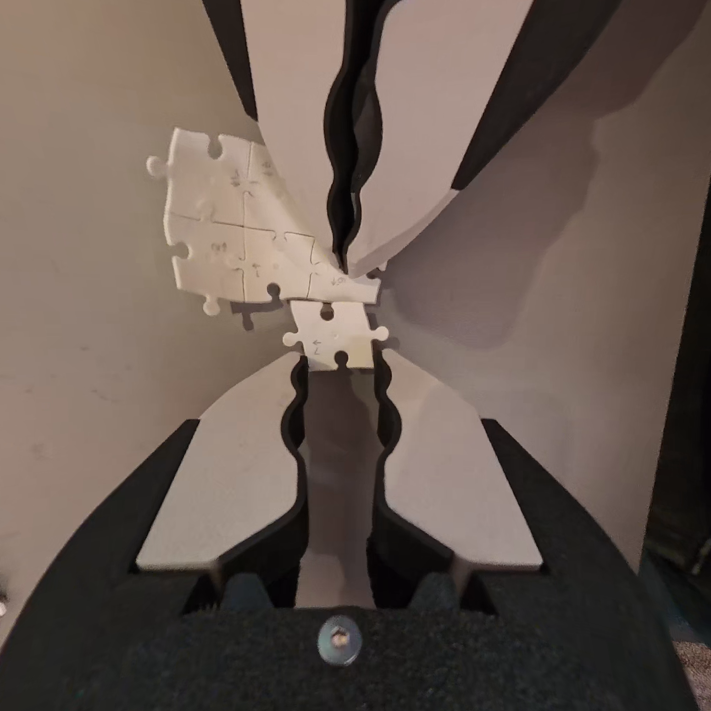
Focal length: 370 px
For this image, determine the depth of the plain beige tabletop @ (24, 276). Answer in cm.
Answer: 15.6 cm.
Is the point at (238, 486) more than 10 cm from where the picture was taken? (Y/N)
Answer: N.
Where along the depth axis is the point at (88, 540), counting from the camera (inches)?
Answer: 2.4 in.
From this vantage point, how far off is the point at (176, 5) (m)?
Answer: 0.150 m.
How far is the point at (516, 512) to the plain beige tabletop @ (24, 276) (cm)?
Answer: 20.2 cm.
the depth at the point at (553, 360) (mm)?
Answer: 159 mm.
